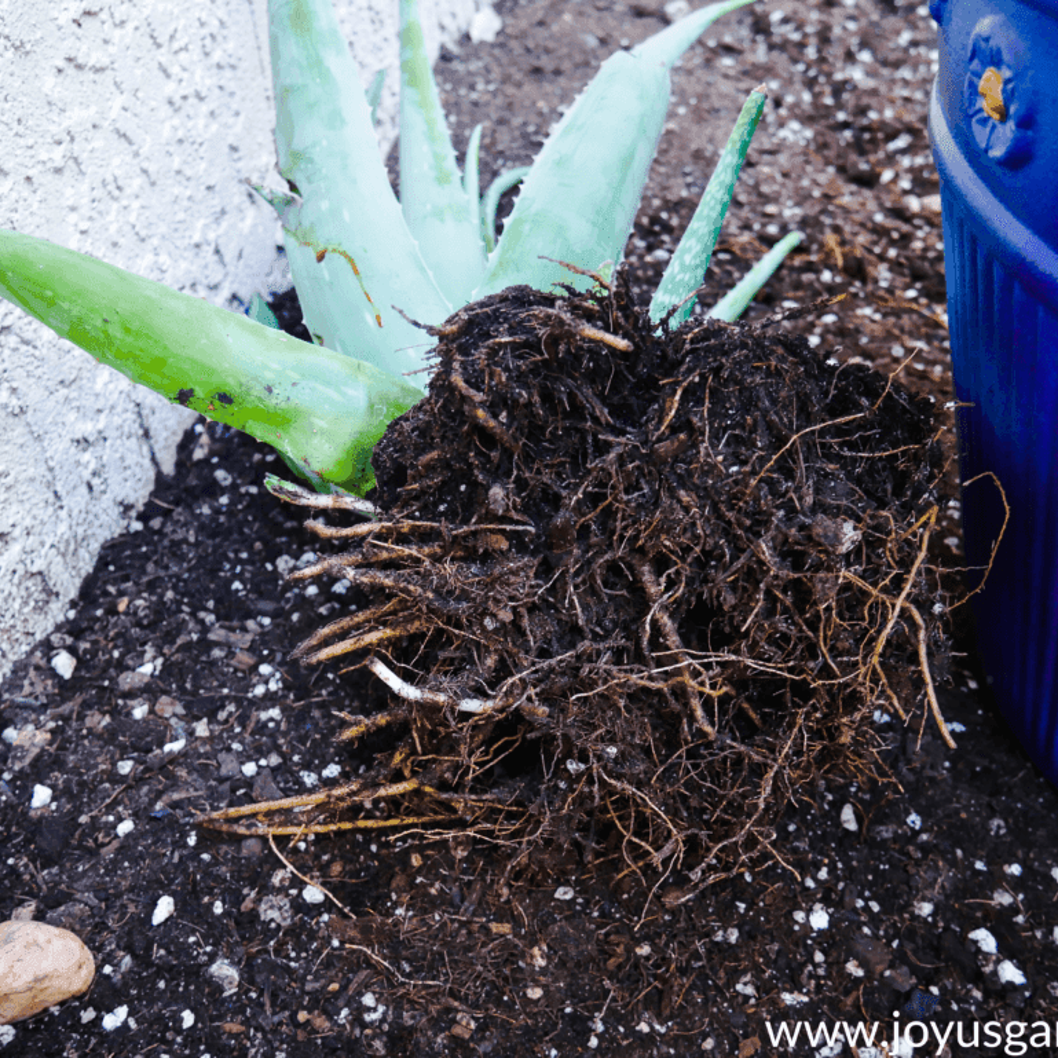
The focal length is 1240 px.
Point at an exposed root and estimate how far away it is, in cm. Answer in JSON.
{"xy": [628, 590], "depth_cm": 45.3}
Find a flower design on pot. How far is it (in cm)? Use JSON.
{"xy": [999, 94], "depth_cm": 38.1}
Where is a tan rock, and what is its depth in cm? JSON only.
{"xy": [13, 974], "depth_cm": 44.5}
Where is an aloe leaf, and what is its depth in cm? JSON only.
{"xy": [196, 351], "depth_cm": 45.9}
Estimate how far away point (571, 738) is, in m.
0.45
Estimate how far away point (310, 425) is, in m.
0.47
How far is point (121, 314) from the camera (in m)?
0.46
